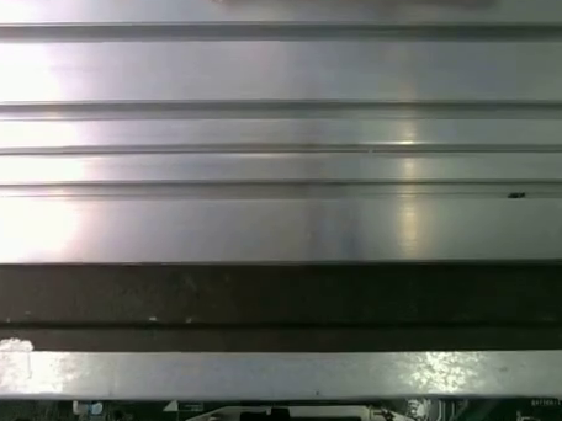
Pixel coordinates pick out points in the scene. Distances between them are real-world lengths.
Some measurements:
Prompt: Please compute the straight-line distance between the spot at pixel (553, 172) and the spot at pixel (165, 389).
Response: ~10.1 inches.

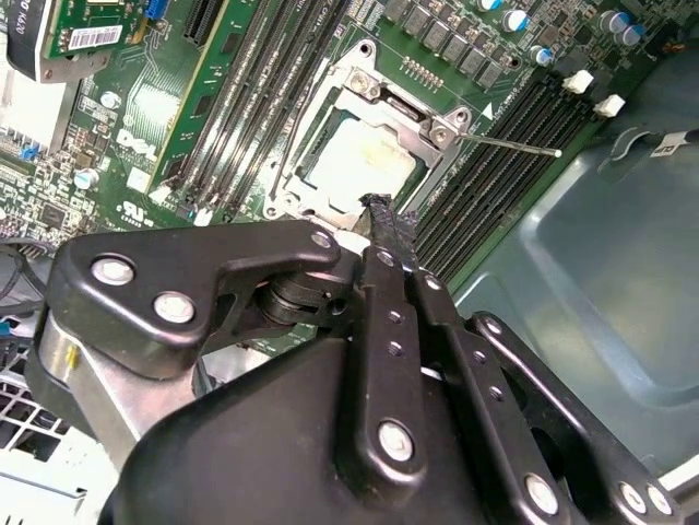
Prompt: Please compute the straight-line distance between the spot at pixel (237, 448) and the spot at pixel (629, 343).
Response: ~5.9 inches.

